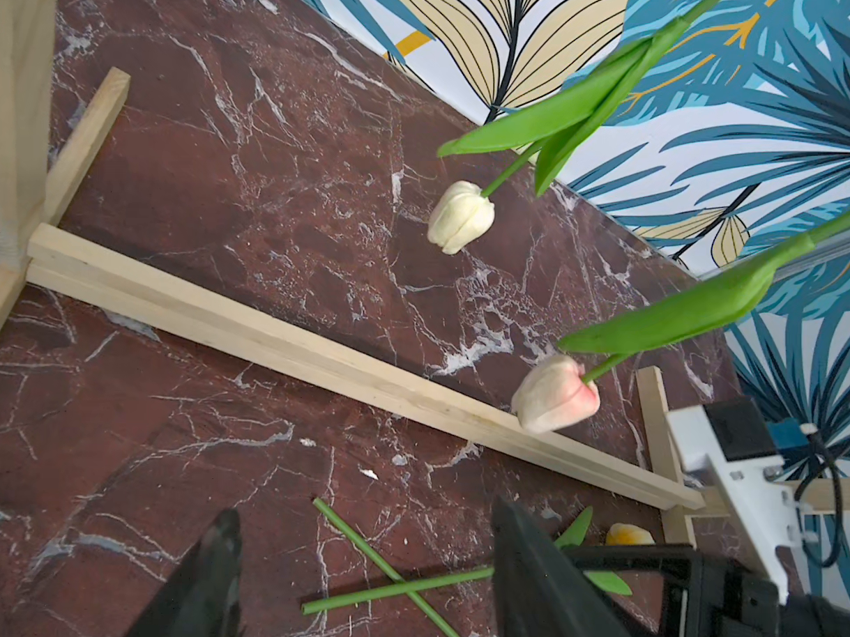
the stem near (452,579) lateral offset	57 millimeters to the right.
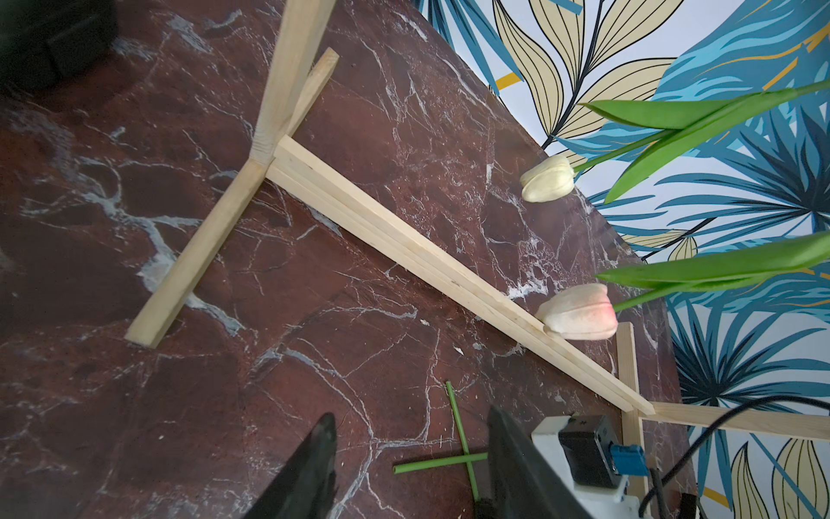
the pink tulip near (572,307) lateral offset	128 millimeters to the right.
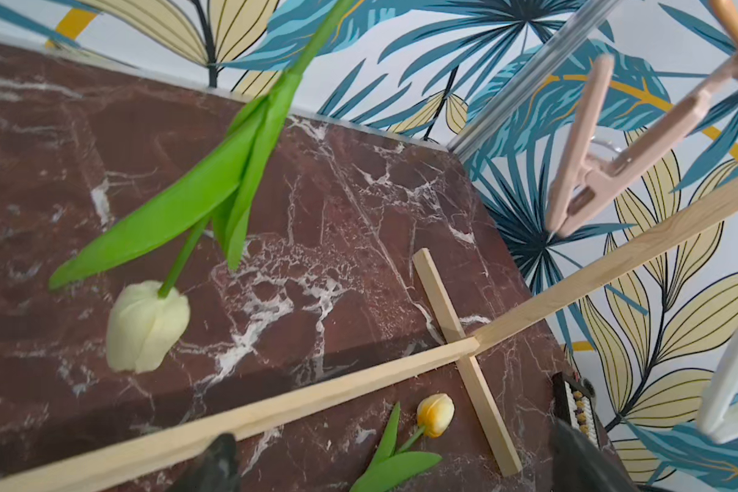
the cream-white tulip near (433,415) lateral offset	37 millimeters to the right.
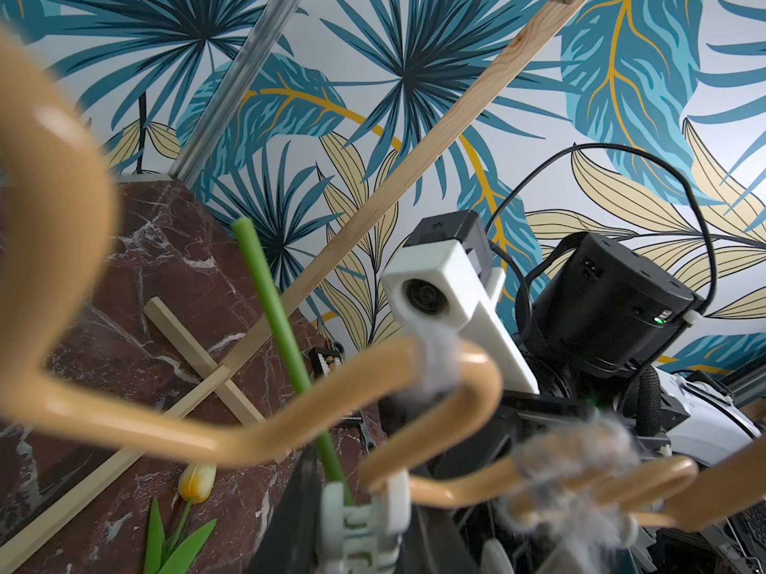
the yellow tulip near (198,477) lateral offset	167 millimeters to the left.
